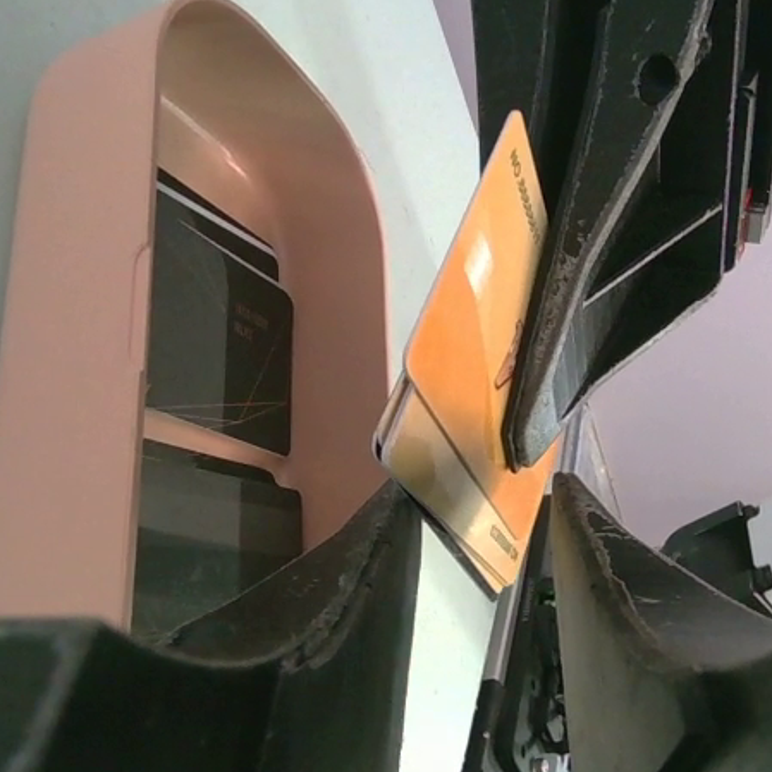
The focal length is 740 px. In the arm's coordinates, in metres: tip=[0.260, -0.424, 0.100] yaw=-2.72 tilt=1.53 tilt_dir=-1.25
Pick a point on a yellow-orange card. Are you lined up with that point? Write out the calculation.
Yellow-orange card: at (449, 399)
Where the gripper would land, going straight down: (181, 540)
Offset right in the picture ~ -0.030 m, ignoring height (the point only appears right of the landing spot because of the viewpoint)
Offset up in the picture ~ 0.001 m
Picture right, in the arm's axes = (cos(yaw), sin(yaw)) = (cos(-2.72), sin(-2.72)) = (-0.912, -0.409)
Picture up, in the arm's axes = (-sin(yaw), cos(yaw)) = (0.409, -0.912)
Move = offset right * picture right + offset up * picture up = -0.030 * (-0.912, -0.409) + 0.001 * (0.409, -0.912) = (0.028, 0.011) m
Goal = tip + move = (0.260, -0.424) + (0.028, 0.011) = (0.288, -0.413) m
Length of the move = sqrt(0.028**2 + 0.011**2) = 0.030 m
Lined up (within 0.02 m)? 0.030 >= 0.02, so no
